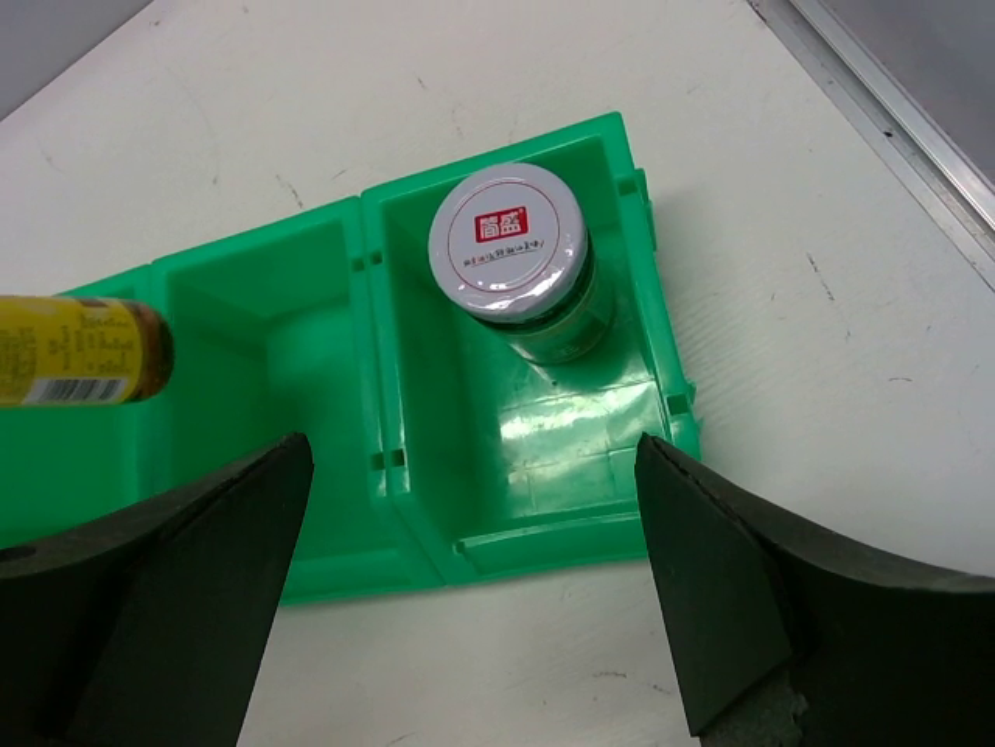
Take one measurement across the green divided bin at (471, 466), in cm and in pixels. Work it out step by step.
Actual size ≈ 18.0 cm
Edge pixels: (290, 218), (375, 591)
Size in the image = sqrt((375 - 290)^2 + (591 - 218)^2) = 383 px
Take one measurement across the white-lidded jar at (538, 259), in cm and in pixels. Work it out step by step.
Actual size ≈ 5.7 cm
Edge pixels: (447, 296), (590, 239)
Size in the image = sqrt((590 - 447)^2 + (296 - 239)^2) = 154 px
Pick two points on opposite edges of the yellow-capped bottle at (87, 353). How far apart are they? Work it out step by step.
Actual size ≈ 4.0 cm
Edge pixels: (87, 299), (87, 403)
Size in the image = 403 - 299 = 104 px
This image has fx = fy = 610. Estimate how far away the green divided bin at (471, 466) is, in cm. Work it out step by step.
Distance = focal length * actual size / size in the image = 610 * 18.0 / 383 = 28.7 cm
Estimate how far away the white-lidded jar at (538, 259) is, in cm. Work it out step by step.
Distance = focal length * actual size / size in the image = 610 * 5.7 / 154 = 22.6 cm
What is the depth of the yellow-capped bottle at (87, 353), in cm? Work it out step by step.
Distance = focal length * actual size / size in the image = 610 * 4.0 / 104 = 23.5 cm
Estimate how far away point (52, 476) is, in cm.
34.5
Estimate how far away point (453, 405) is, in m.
0.303
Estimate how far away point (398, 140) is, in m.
0.370
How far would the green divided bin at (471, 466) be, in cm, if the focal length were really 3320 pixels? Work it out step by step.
Distance = focal length * actual size / size in the image = 3320 * 18.0 / 383 = 156.0 cm
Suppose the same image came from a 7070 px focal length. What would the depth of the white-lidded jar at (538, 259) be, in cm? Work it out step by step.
Distance = focal length * actual size / size in the image = 7070 * 5.7 / 154 = 261.7 cm
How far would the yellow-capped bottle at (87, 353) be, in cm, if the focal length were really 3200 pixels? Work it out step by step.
Distance = focal length * actual size / size in the image = 3200 * 4.0 / 104 = 123.1 cm
